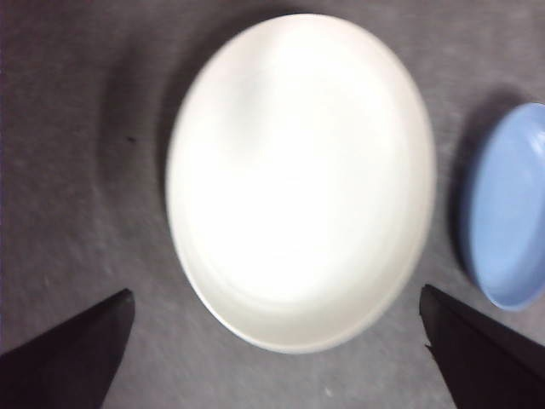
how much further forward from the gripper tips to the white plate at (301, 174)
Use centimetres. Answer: I'd say 14.7 cm.
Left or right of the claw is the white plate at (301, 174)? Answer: From what I can see, right.
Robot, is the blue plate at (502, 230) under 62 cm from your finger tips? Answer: yes
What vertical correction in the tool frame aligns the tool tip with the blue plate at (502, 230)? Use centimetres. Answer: You'd move 9.2 cm down.
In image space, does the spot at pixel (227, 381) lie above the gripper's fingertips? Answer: No.
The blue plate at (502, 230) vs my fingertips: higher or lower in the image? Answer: In the image, the blue plate at (502, 230) appears higher than the fingertips.
